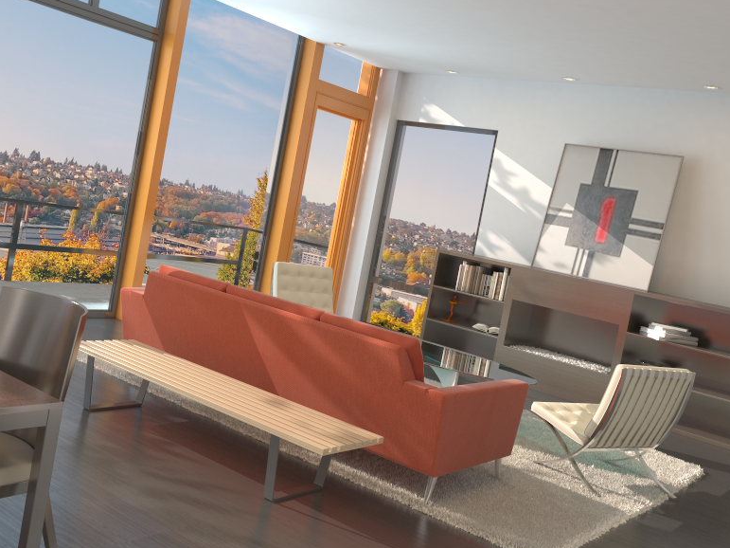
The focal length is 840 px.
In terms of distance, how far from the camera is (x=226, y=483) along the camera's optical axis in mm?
4193

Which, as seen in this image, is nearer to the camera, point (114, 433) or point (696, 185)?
point (114, 433)

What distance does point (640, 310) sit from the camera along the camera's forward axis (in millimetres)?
8061

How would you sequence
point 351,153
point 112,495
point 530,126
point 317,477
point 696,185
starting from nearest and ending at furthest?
point 112,495
point 317,477
point 696,185
point 530,126
point 351,153

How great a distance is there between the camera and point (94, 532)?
3360mm

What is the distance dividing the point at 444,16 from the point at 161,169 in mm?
2939

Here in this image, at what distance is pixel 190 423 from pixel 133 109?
369 cm

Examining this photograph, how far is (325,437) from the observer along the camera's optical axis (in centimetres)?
404

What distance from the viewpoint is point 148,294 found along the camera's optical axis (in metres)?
5.50

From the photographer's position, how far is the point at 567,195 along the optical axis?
8703 mm

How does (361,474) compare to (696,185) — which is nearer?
(361,474)

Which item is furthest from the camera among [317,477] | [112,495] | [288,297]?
[288,297]

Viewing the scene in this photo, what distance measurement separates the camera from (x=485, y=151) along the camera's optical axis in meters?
9.61

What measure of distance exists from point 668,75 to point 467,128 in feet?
8.36

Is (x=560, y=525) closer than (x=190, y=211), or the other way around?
(x=560, y=525)

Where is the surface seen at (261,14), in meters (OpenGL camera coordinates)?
(-1.02, 2.57, -8.22)

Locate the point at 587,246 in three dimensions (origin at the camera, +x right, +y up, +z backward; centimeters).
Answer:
(222, 27, -848)

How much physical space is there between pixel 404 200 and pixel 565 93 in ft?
7.55

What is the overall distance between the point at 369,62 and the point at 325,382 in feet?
19.9

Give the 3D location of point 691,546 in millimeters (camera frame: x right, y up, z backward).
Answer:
(1753, -1461, -4637)

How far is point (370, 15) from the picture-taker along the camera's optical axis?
7.42m

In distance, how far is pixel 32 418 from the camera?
8.25ft

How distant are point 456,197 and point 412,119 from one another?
113 cm
